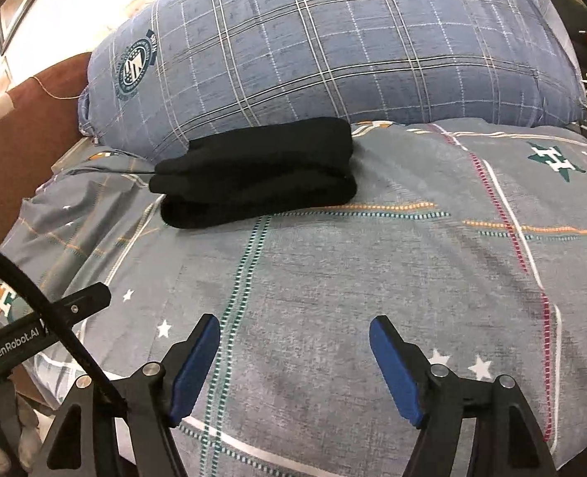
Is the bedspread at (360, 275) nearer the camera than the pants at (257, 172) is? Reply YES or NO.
YES.
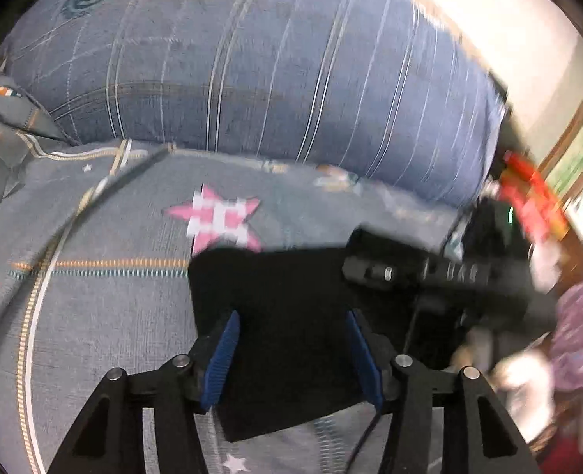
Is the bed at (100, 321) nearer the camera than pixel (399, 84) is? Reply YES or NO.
YES.
